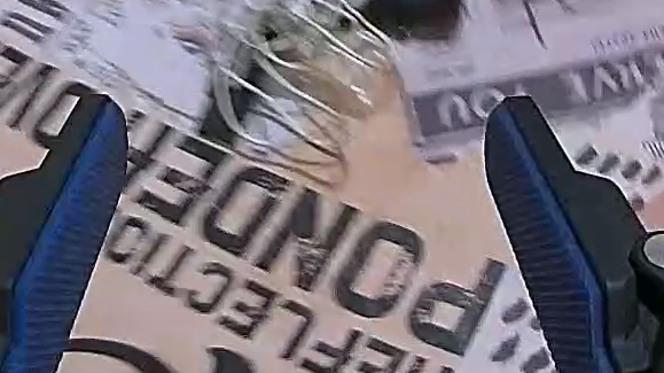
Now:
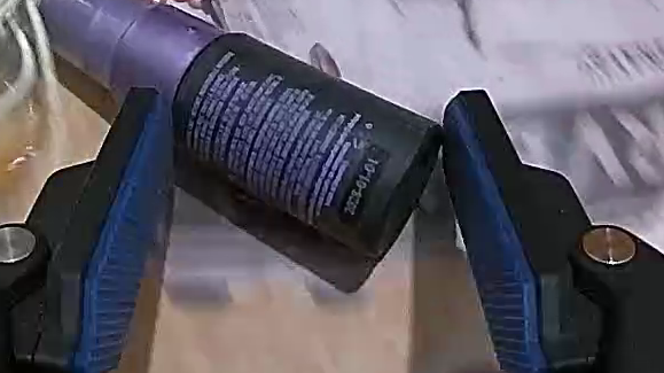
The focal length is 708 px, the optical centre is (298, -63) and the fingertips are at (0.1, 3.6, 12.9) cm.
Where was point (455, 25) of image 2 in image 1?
[532, 36]
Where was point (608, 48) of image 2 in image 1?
[605, 38]
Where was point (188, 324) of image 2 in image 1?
[440, 173]
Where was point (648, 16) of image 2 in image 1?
[623, 21]
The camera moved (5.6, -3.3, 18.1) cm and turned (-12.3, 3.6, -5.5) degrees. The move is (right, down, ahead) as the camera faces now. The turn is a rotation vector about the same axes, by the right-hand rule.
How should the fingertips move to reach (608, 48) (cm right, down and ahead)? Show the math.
Match in image 1: (605, 38)
Lens distortion: noticeable, but triangulation still works here
With the camera's turn undone = (605, 38) rotated by (12.3, -3.6, 5.5) degrees = (547, -89)
Shift in y = -89 - 48 = -137 px
Pixels from centre = -89 - (-63) = -26 px
Depth = (focal length × move down - pixels from centre × move ahead) / shift = (708 × (-3.3) - (-26) × 18.1) / (-137) = (-2336.4 - (-470.6)) / (-137) = -1865.8 / (-137) = 13.6 cm
Right of the camera ≈ 6.5 cm
Down from the camera ≈ 2.3 cm
Offset = (right, down, depth) - fingertips = (6.5, 2.3, 13.6) - (0.1, 3.6, 12.9) = (6.4, -1.3, 0.7) cm
Between the fingers? no
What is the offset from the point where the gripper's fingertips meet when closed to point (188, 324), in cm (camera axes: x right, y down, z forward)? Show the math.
Match in image 1: (440, 173)
Lens distortion: noticeable, but triangulation still works here
With the camera's turn undone = (440, 173) rotated by (12.3, -3.6, 5.5) degrees = (374, 21)
Shift in y = 21 - 324 = -303 px
Pixels from centre = 21 - (-63) = 84 px
Depth = (focal length × move down - pixels from centre × move ahead) / shift = (708 × (-3.3) - 84 × 18.1) / (-303) = (-2336.4 - 1520.4) / (-303) = -3856.8 / (-303) = 12.7 cm
Right of the camera ≈ -2.2 cm
Down from the camera ≈ 7.8 cm
Offset = (right, down, depth) - fingertips = (-2.2, 7.8, 12.7) - (0.1, 3.6, 12.9) = (-2.3, 4.2, -0.2) cm
Between the fingers? no
